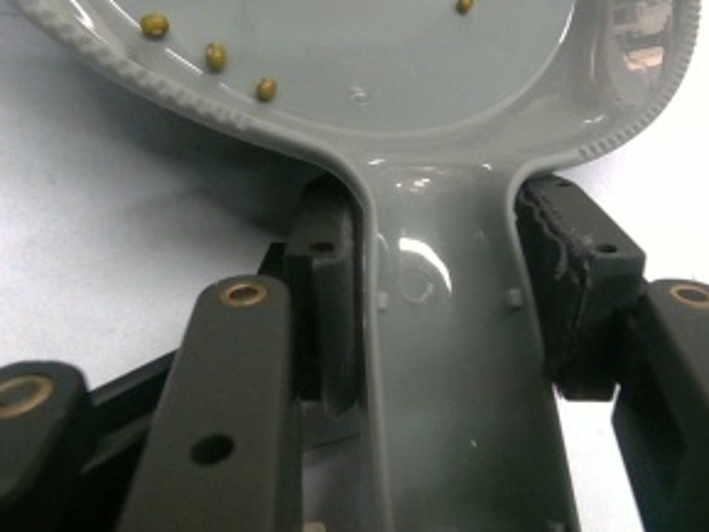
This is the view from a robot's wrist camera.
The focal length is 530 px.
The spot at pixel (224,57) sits 11 cm from the camera.
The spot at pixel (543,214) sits 9 cm from the camera.
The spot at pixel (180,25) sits 11 cm from the camera.
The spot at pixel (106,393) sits 7 cm from the camera.
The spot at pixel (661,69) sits 12 cm from the camera.
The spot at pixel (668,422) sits 6 cm from the camera.
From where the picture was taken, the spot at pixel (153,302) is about 10 cm away.
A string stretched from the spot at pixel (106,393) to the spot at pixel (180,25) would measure 7 cm.
